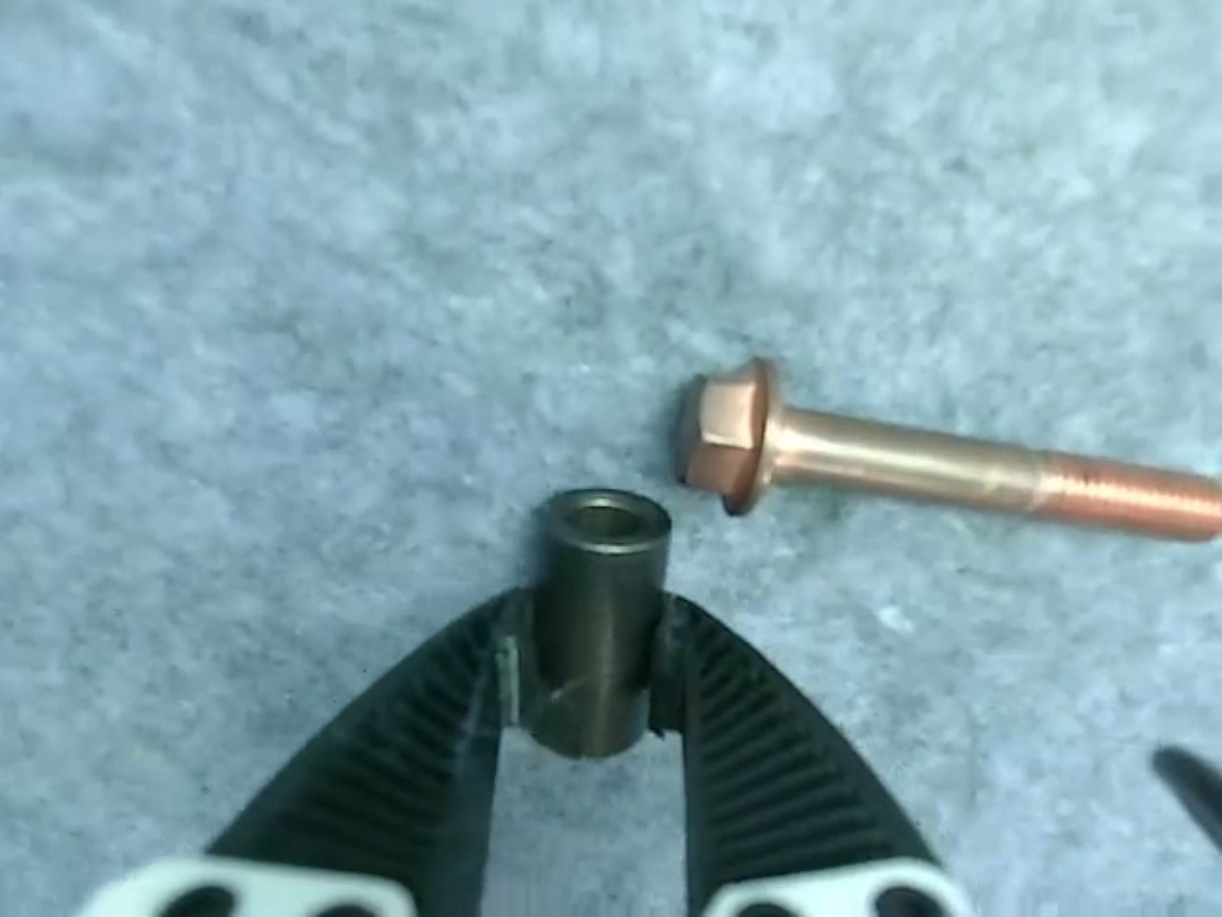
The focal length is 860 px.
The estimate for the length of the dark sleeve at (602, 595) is 36 millimeters.
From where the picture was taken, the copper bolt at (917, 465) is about 110 millimeters away.
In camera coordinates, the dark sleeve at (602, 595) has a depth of 107 millimeters.
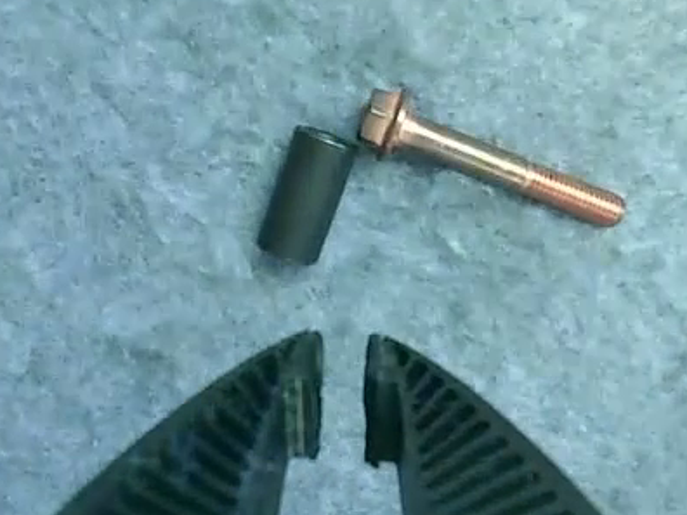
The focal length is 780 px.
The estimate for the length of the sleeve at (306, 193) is 37 millimeters.
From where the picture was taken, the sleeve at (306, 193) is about 206 millimeters away.
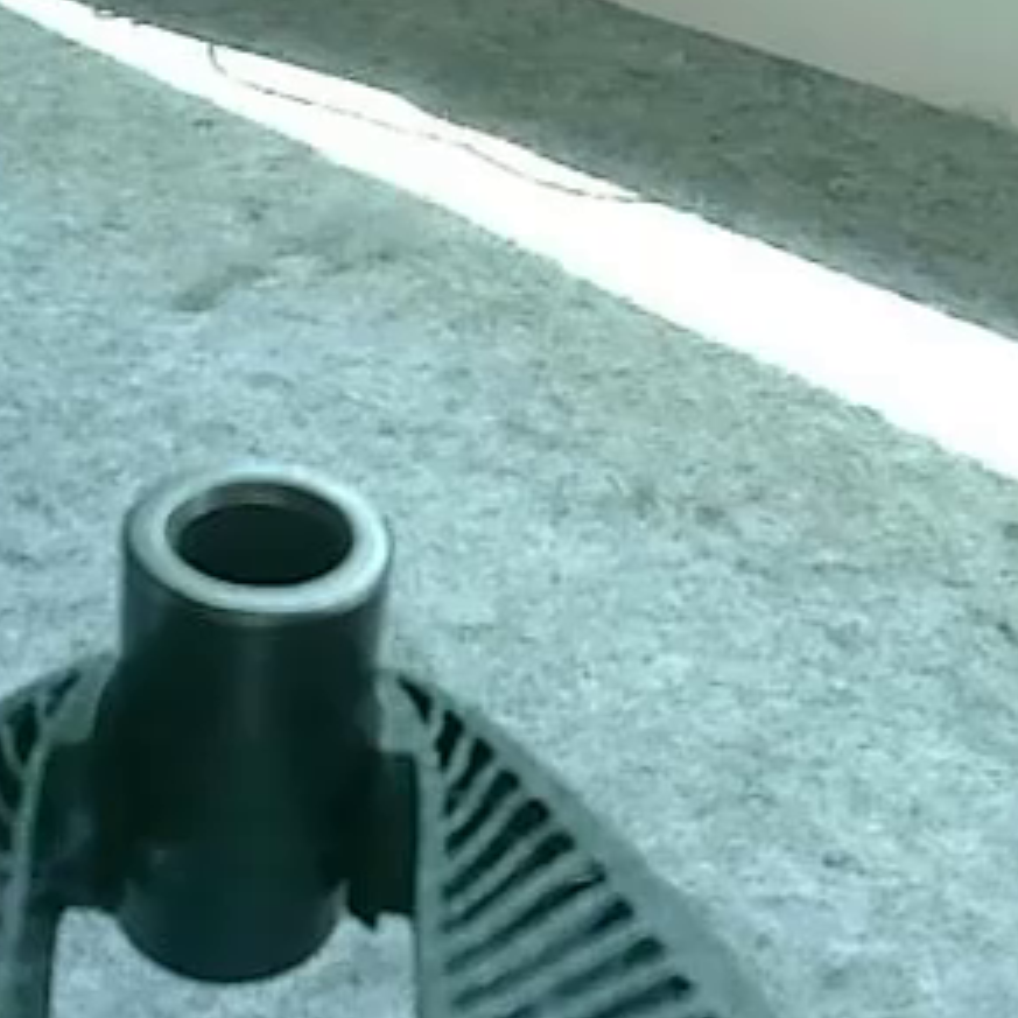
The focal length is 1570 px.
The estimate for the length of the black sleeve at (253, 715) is 39 millimeters.
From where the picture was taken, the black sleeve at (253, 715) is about 110 millimeters away.
